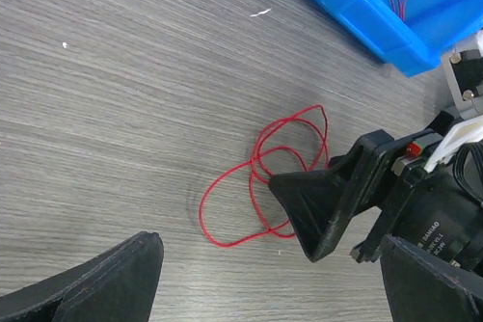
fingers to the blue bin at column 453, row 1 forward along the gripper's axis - 11.7 inches
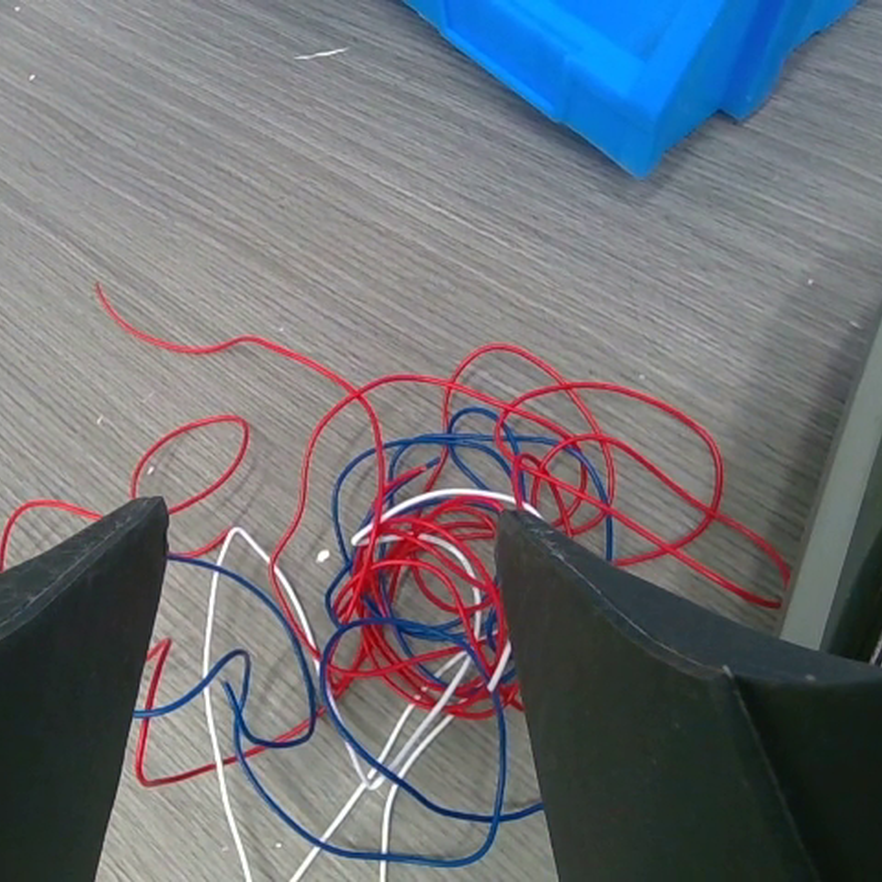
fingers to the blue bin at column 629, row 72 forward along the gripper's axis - 6.4 inches
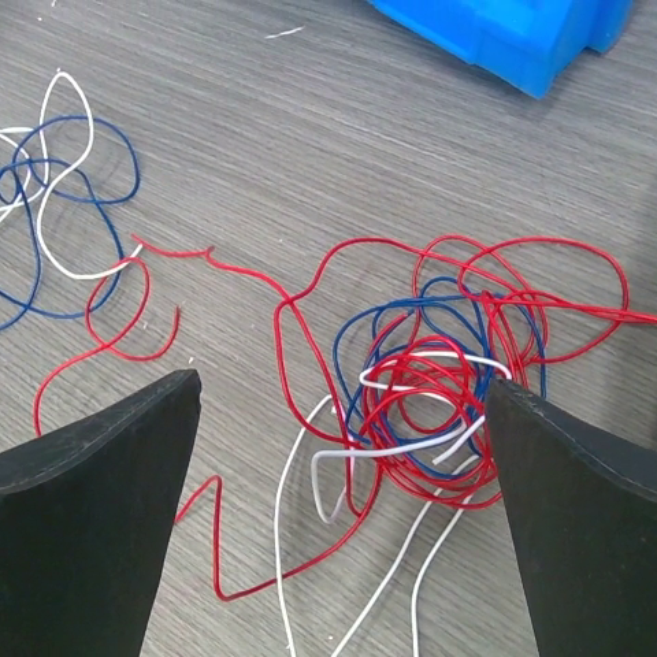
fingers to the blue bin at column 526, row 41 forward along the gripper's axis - 6.6 inches
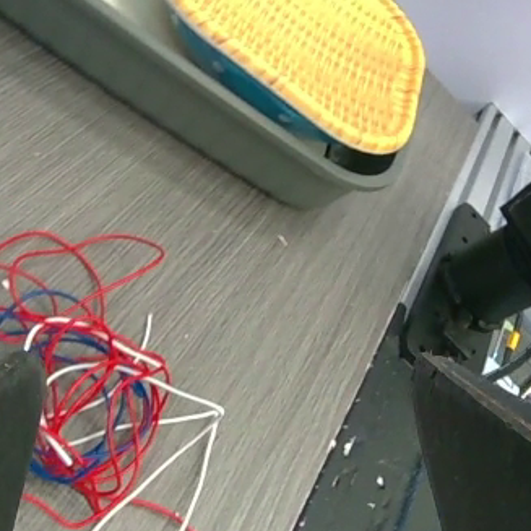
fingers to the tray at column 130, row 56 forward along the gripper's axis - 9.5 inches
